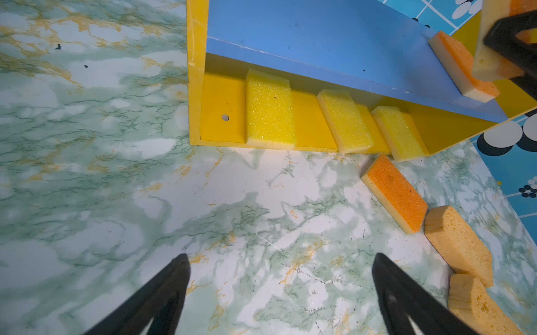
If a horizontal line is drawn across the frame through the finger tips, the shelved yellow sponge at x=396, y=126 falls above it.
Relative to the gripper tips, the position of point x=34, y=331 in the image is lower.
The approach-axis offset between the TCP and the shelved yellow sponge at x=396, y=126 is 314 mm.
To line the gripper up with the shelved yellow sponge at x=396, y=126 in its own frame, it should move 247 mm right and 35 mm down.
